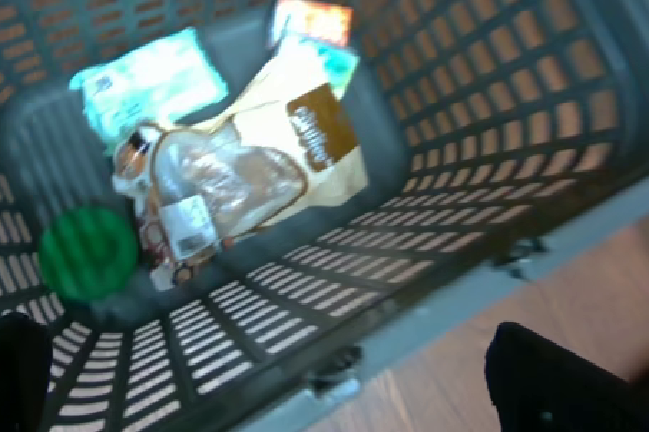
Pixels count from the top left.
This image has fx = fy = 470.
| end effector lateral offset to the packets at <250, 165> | Left by 1.3 cm |
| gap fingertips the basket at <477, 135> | 34.0 cm |
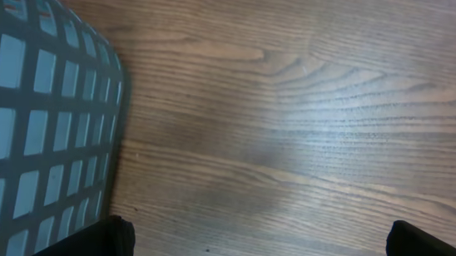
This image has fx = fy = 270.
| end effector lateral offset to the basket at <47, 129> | Left by 12.6 cm |
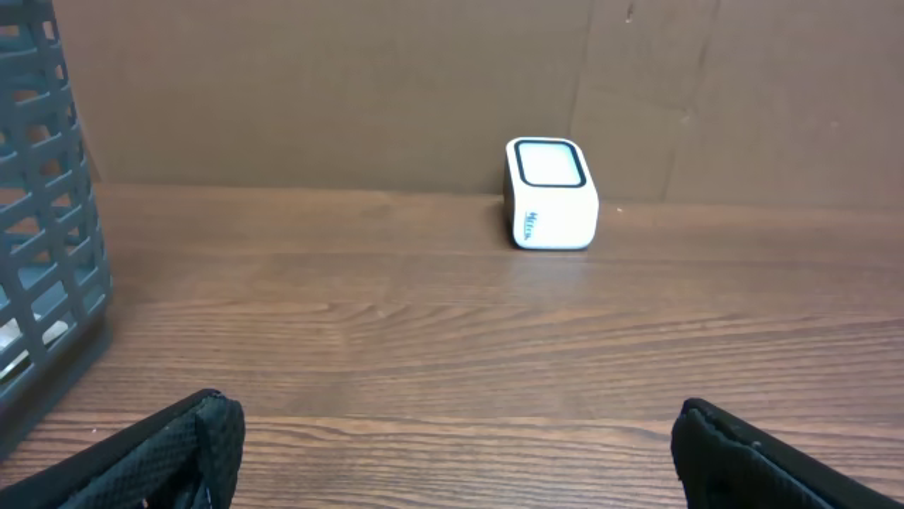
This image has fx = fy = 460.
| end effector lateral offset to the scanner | Right by 9.8 cm |
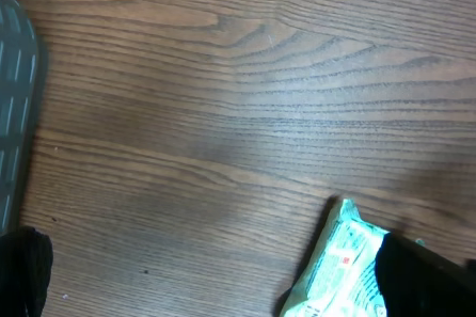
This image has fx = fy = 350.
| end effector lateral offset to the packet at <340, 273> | Right by 10.4 cm |
